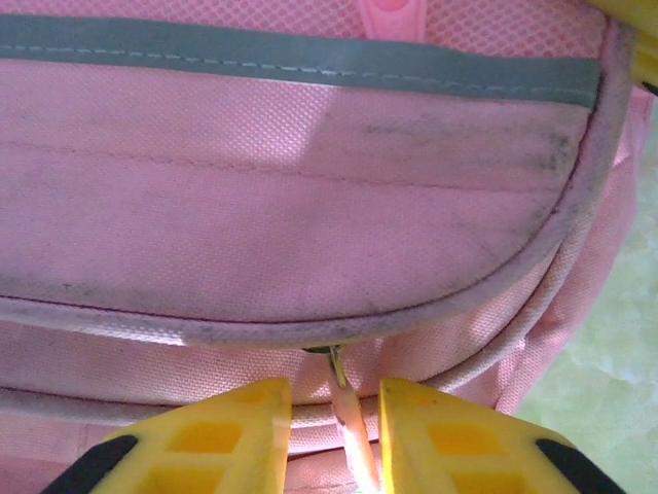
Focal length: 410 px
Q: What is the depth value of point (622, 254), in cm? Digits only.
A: 20.8
